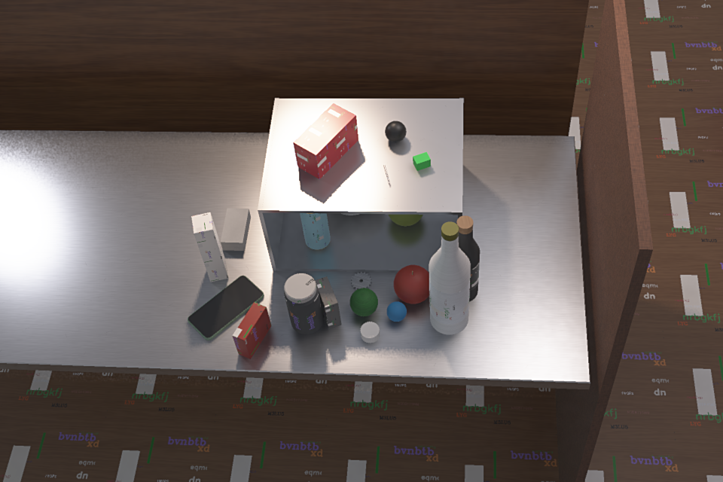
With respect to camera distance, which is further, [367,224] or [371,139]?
[367,224]

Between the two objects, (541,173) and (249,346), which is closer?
(249,346)

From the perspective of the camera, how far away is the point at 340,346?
1.964 meters

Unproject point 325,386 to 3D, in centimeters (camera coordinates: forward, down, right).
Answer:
(280.1, 40.8, -10.0)

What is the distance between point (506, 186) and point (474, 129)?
1.106 feet

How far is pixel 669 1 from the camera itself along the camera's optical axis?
3612 mm

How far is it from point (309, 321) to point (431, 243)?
320mm

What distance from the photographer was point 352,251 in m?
2.083

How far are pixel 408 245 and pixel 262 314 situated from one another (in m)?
0.351

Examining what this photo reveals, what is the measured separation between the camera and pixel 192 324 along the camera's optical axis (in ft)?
6.582

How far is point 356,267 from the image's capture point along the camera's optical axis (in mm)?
2059

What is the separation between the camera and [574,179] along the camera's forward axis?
216.5 cm

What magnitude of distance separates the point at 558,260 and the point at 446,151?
33.0 centimetres

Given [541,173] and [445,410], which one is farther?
[445,410]

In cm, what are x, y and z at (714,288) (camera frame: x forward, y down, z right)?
(290.1, 13.9, 102.3)

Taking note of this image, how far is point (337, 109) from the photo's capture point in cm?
194.9

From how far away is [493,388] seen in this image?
276.2cm
